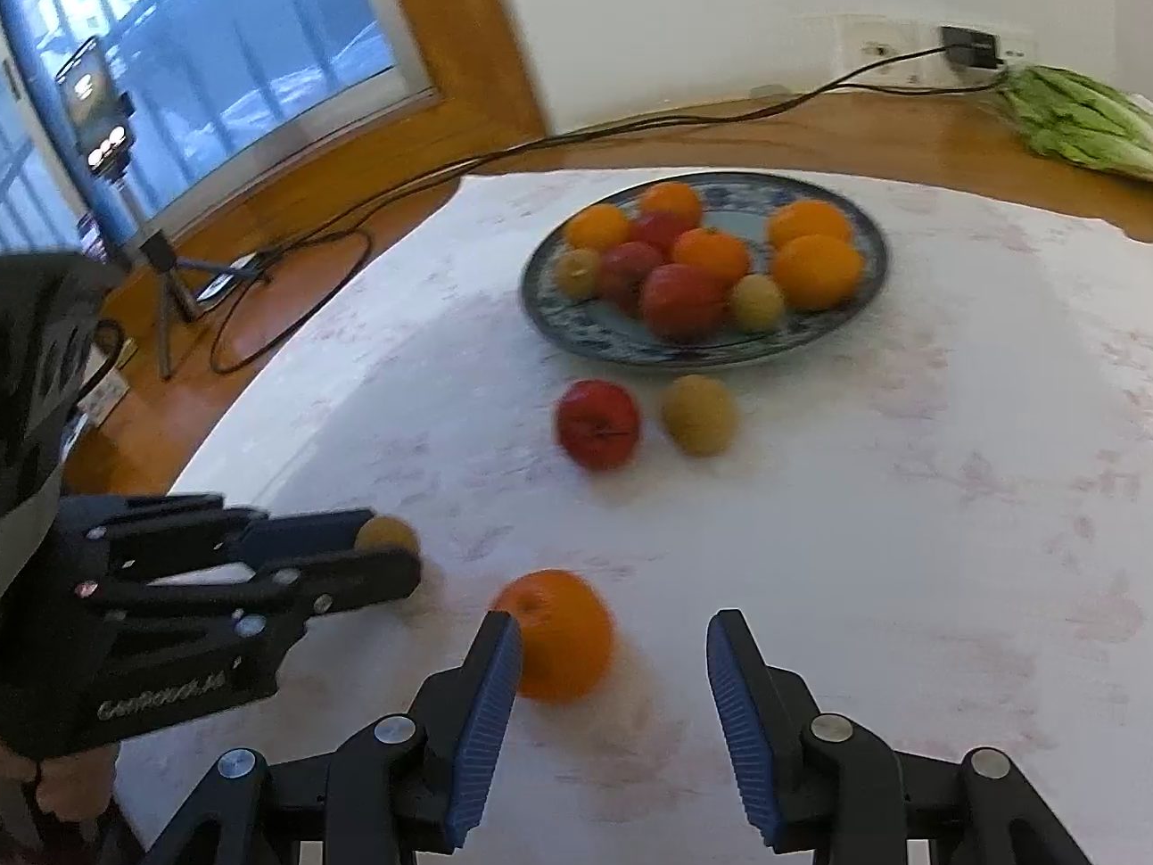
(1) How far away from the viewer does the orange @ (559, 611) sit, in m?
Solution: 0.133
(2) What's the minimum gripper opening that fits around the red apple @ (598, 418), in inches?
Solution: 1.1
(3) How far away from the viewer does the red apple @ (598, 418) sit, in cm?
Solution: 17.9
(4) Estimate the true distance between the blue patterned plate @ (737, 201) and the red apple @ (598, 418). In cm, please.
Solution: 19.0
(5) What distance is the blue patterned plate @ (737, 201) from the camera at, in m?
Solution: 0.281
